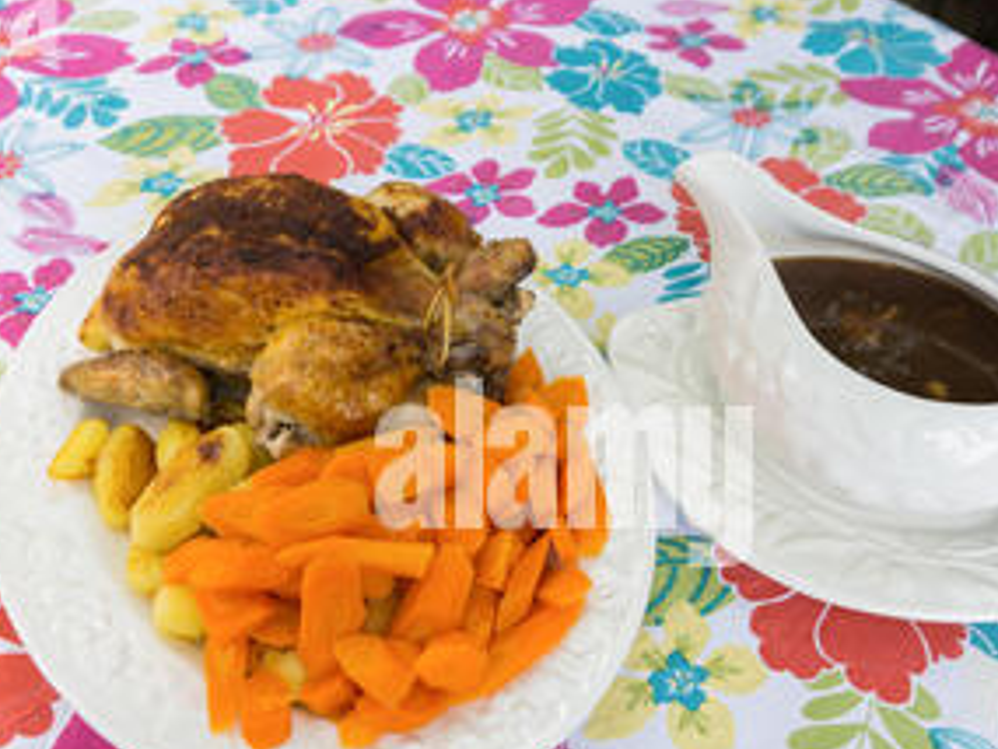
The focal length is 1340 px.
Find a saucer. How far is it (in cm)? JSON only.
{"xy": [845, 530], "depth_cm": 54.2}
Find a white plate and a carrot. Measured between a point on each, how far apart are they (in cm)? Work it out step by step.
White plate: at (166, 673), depth: about 46.8 cm
Carrot: at (365, 554), depth: about 47.0 cm
Gap in the image plane: about 8.1 cm
Depth gap = 47.0 - 46.8 = 0.2 cm
Straight-line distance = sqrt(gap in the image plane^2 + depth gap^2) = sqrt(8.1^2 + 0.2^2) = 8.1 cm
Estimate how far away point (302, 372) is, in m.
0.515
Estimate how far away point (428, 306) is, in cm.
54.9
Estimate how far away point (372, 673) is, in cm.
45.6
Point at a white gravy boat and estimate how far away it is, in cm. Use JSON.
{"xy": [887, 418], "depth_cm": 49.6}
